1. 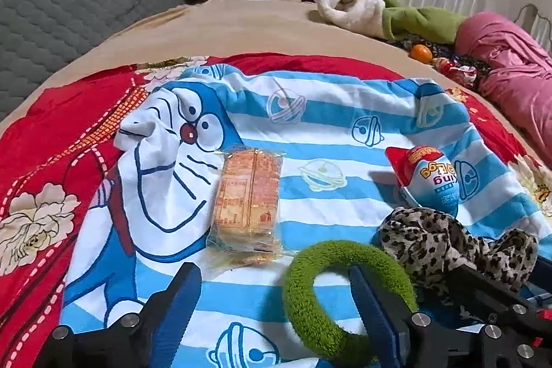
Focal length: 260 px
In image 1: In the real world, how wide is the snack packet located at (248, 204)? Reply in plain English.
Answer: It's about 39 millimeters across.
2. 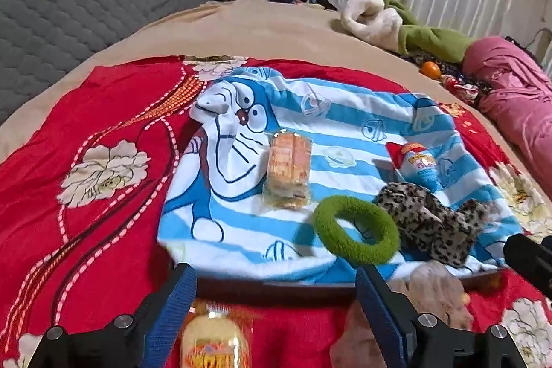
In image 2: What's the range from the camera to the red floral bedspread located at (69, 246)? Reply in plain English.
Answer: Roughly 161 millimeters from the viewpoint.
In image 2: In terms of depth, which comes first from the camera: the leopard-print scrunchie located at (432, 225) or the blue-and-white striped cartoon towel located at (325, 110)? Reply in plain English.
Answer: That would be the leopard-print scrunchie.
